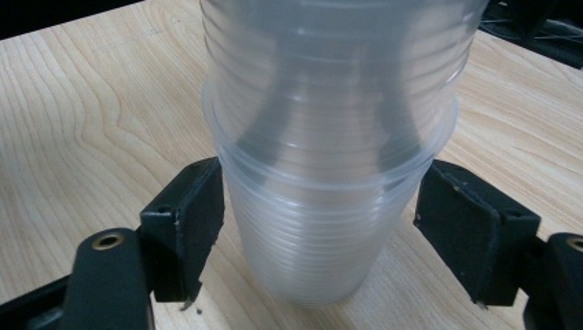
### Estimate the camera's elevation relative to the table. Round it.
approximately 0.16 m

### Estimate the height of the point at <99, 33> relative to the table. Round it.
approximately 0.00 m

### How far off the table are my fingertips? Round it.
approximately 0.07 m

